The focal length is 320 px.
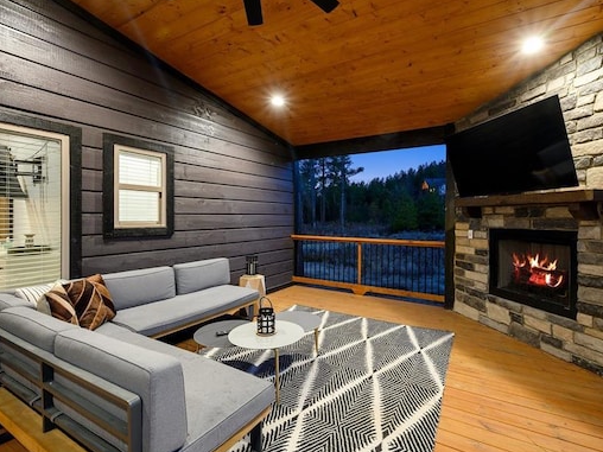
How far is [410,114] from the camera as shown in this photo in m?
4.02

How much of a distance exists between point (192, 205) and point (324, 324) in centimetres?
215

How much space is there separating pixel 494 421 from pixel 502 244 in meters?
2.11

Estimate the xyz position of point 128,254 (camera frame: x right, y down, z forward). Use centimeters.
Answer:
(-177, 29, 342)

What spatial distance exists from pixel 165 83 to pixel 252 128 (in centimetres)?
143

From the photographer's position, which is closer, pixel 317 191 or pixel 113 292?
pixel 113 292

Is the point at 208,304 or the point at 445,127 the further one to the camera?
the point at 445,127

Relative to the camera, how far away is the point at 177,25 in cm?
300

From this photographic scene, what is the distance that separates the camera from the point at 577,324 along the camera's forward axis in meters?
2.64

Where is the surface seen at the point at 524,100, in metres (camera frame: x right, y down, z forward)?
(2.29, -1.29, 3.13)

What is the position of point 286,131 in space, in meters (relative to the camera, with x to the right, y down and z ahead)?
(-0.23, -1.54, 5.16)

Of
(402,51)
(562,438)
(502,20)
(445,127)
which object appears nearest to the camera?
(562,438)

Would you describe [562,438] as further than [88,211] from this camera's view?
No

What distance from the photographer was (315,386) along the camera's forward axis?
2.43m

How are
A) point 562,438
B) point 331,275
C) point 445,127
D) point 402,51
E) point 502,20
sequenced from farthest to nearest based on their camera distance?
point 331,275, point 445,127, point 402,51, point 502,20, point 562,438

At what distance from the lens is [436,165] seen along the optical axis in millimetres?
5060

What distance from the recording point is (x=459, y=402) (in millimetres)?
2207

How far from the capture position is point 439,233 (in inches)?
195

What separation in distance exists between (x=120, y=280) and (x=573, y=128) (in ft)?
14.1

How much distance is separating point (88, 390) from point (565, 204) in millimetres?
3511

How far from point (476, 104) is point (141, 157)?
3862mm

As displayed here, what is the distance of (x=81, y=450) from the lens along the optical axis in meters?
1.41

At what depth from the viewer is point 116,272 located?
3.31 meters
